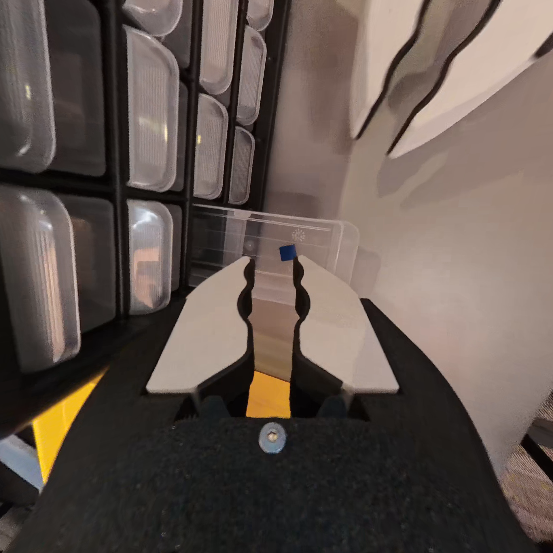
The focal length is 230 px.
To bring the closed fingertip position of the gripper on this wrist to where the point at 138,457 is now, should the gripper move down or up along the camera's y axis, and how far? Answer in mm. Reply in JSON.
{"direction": "down", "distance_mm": 46}

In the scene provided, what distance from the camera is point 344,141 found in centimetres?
20.8

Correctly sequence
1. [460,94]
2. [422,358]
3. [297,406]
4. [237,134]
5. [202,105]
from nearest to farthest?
1. [422,358]
2. [460,94]
3. [202,105]
4. [237,134]
5. [297,406]

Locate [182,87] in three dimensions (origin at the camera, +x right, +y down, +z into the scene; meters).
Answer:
(-0.048, -0.096, 0.117)

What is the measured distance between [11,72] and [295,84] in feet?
0.695

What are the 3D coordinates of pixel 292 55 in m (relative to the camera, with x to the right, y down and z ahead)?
(0.014, -0.193, 0.203)

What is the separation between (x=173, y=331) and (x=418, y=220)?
217 millimetres

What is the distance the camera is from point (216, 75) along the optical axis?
129 millimetres

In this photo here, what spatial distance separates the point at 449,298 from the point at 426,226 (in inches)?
2.78

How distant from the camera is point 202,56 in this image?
12.4cm

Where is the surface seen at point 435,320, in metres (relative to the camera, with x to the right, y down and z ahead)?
(0.152, 0.042, 0.221)

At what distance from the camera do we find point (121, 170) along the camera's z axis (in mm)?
94

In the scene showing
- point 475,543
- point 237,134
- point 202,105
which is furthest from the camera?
point 237,134

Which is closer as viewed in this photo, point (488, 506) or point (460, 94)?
point (488, 506)

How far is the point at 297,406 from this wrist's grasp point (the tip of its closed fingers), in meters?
0.181

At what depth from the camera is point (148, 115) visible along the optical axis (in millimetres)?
95

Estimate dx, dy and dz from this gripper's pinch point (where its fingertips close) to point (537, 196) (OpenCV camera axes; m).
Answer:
(0.205, -0.053, 0.038)

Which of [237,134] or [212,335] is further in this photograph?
[237,134]

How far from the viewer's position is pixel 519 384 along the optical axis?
0.215m

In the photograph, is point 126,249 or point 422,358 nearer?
point 422,358

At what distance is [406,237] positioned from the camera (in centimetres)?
21.2

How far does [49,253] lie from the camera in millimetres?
66

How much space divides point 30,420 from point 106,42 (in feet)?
0.417

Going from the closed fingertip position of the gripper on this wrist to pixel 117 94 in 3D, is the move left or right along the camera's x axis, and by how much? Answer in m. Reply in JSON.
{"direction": "left", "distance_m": 0.058}

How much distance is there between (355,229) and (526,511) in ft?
5.101

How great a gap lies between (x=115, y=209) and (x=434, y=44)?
253 mm

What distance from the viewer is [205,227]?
6.63 inches
